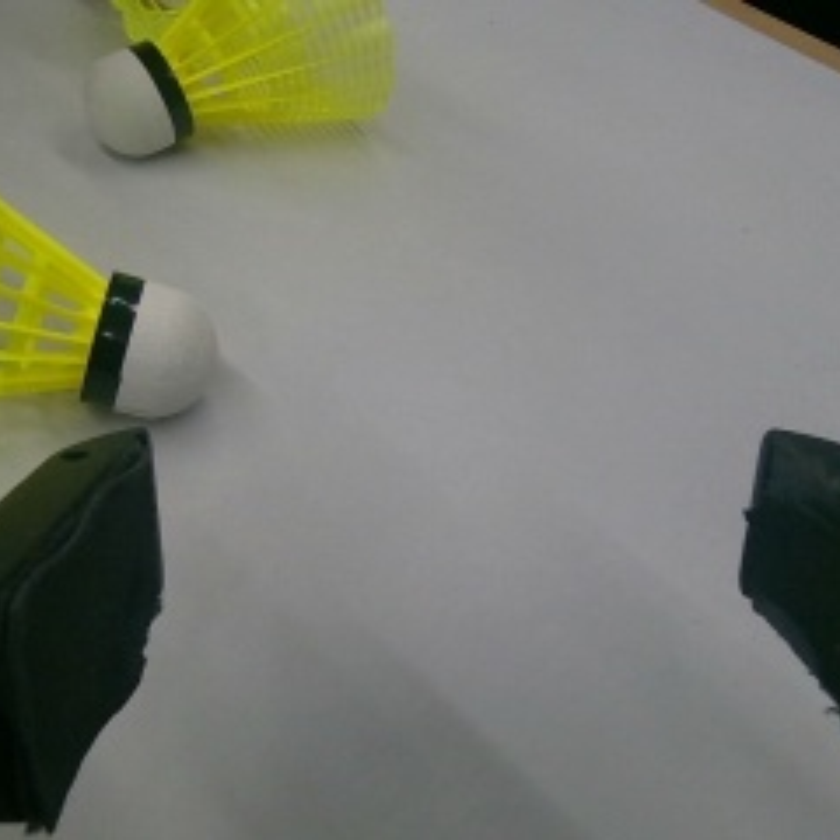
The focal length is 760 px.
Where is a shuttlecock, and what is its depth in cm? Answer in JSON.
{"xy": [250, 61], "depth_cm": 20.7}
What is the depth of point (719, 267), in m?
0.23
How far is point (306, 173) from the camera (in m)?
0.22
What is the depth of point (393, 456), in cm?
16.2
